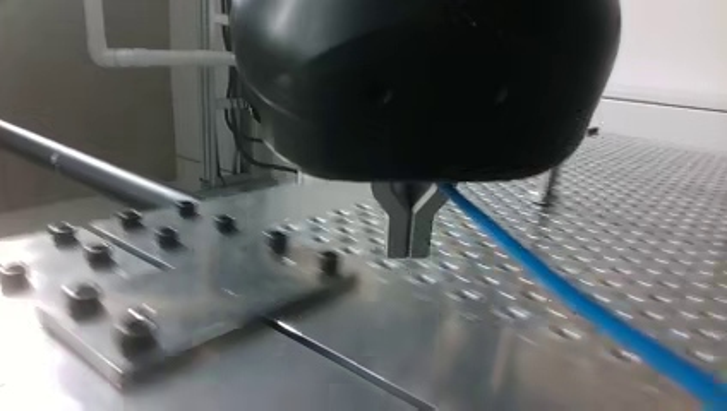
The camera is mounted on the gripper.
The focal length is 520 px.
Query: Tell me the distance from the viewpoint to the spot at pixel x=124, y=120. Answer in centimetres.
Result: 236.8 cm
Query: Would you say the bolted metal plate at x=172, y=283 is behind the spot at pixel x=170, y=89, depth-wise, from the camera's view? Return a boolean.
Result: False
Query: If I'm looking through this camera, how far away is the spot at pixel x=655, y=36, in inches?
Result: 49.8 in
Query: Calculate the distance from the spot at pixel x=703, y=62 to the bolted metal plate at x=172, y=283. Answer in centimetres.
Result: 140.3 cm
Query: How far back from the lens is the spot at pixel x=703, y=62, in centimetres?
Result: 122.4 cm
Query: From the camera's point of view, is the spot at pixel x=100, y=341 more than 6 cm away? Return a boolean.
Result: True
